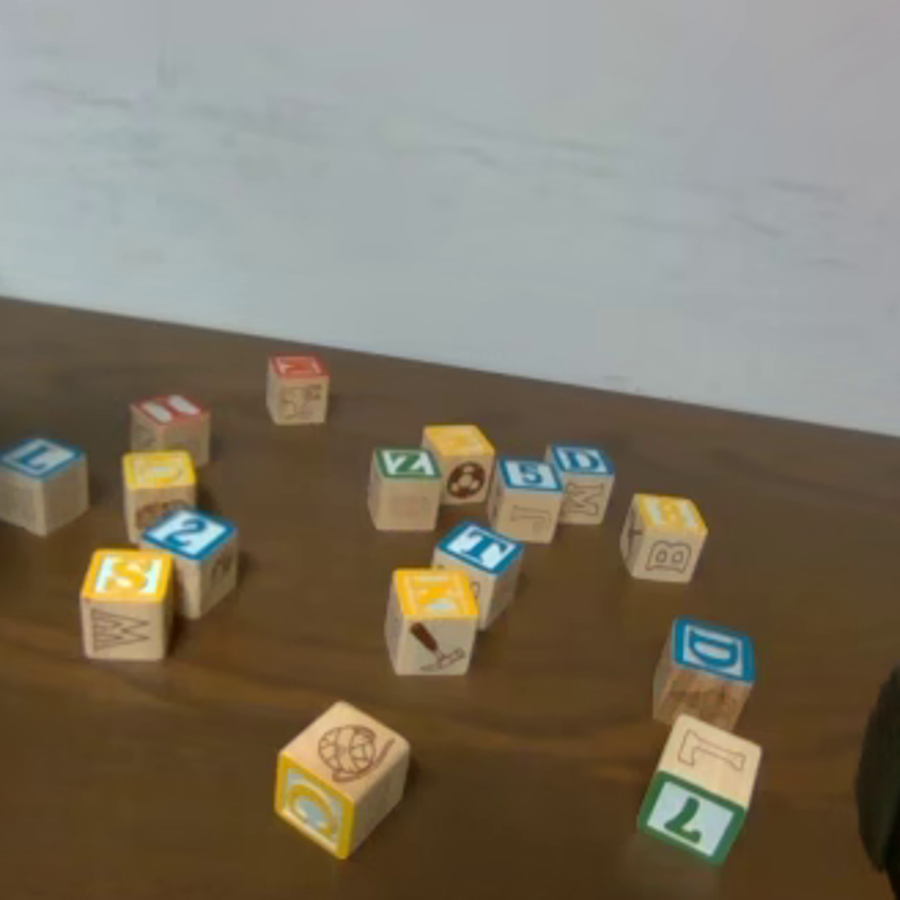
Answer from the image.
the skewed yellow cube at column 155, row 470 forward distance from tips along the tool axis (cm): 29.0
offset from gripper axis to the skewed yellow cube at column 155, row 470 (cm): left: 11.5 and down: 8.5
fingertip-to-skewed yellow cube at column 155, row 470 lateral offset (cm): left: 11.5
